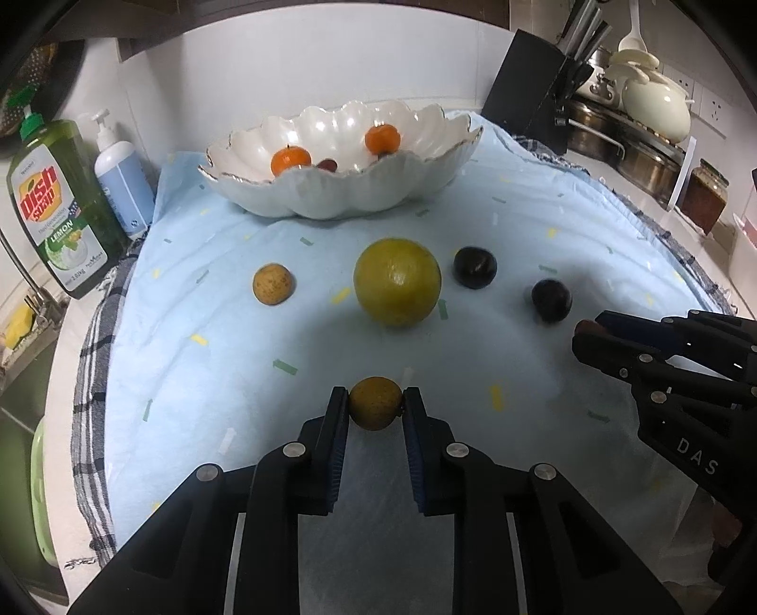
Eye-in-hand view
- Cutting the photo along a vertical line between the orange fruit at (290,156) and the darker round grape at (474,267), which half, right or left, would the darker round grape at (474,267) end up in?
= right
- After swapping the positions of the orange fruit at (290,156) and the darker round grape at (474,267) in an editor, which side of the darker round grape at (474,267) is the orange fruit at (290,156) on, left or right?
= right
